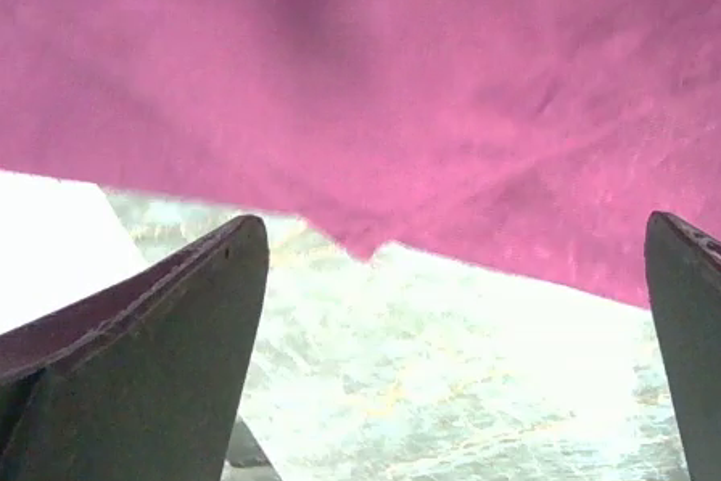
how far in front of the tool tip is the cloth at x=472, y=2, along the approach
8 centimetres
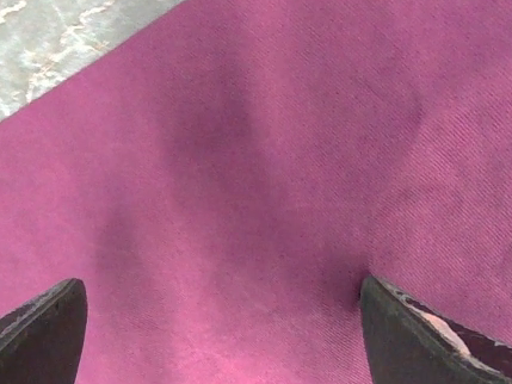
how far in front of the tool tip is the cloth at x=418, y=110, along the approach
2 centimetres
